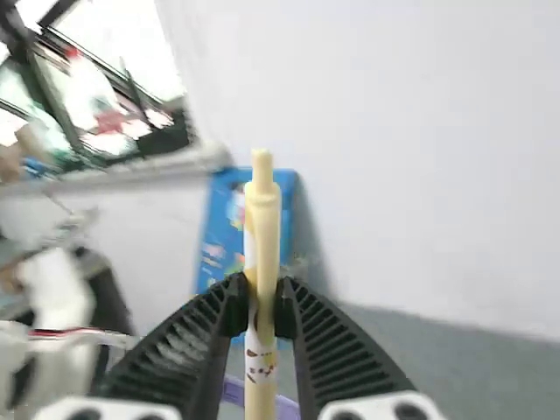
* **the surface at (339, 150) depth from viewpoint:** 54 cm
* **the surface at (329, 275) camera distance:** 64 cm
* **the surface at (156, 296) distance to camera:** 112 cm
